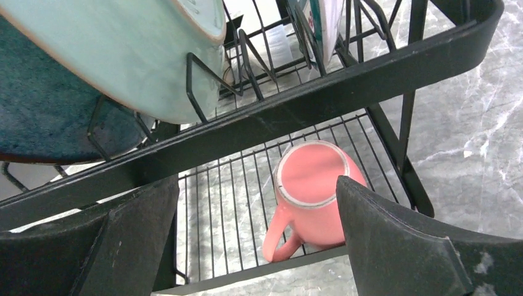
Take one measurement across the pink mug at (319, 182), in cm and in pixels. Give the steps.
Real size ≈ 8.9 cm
Endpoints: (309, 244), (327, 142)
Size in the image = √((327 - 309)² + (244 - 142)²) = 104 px
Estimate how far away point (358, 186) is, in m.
0.120
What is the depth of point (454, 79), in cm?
34.5
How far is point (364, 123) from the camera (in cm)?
35.6
